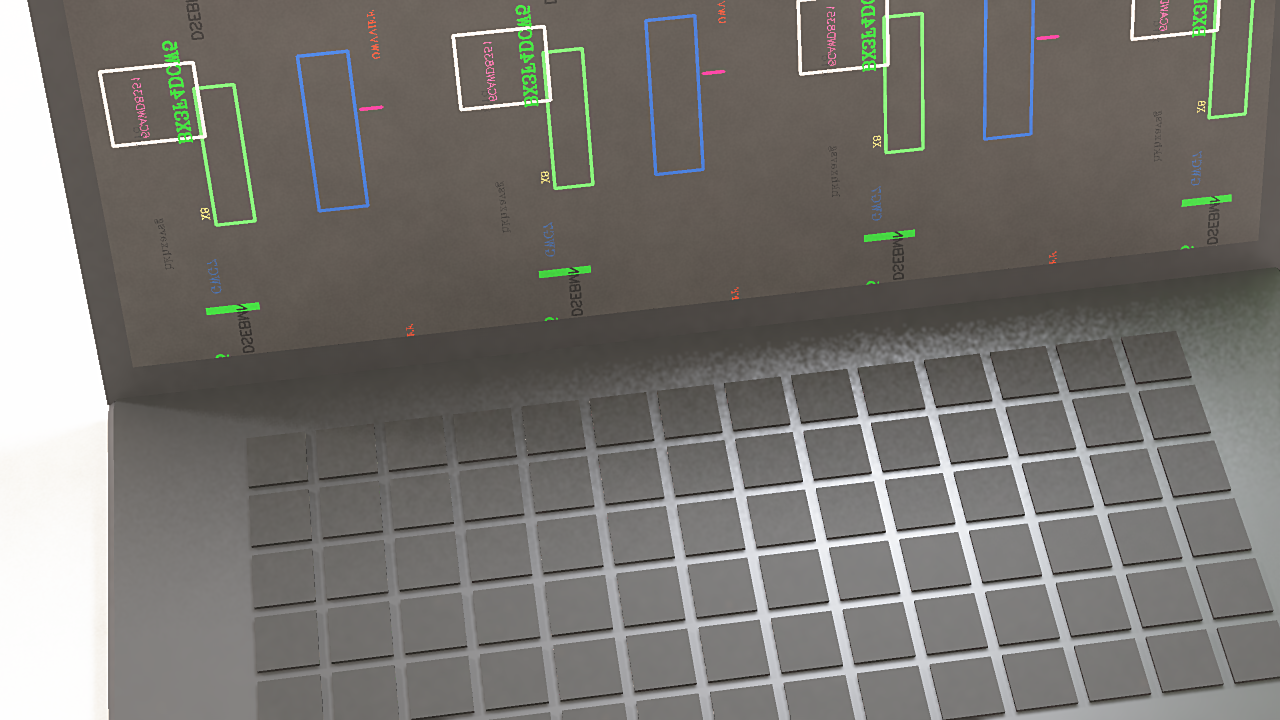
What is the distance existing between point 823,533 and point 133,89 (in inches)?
8.51

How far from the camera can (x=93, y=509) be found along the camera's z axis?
62.9 centimetres

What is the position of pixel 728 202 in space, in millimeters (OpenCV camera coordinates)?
(24, -44, 631)

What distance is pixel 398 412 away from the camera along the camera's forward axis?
2.077 ft

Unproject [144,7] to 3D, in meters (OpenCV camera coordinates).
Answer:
(-0.127, -0.090, 0.585)

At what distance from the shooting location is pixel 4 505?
2.065 ft

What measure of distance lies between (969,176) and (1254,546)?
127mm

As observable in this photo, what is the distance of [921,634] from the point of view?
0.591m

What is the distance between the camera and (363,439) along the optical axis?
2.055 feet

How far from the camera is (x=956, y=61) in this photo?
2.033 ft

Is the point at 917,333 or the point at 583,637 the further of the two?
the point at 917,333

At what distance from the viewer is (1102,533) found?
60.8cm

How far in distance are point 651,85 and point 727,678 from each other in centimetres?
15.9

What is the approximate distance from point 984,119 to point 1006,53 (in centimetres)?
2.0

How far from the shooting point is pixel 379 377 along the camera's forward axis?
0.640 metres

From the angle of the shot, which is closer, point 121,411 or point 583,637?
point 583,637

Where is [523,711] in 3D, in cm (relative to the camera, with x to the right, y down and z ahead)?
(-3.0, 8.9, 57.8)

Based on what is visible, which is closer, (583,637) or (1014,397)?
(583,637)

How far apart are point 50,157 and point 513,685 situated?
0.796 feet

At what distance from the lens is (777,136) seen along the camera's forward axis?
623mm

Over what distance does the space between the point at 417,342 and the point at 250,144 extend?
7.5 centimetres
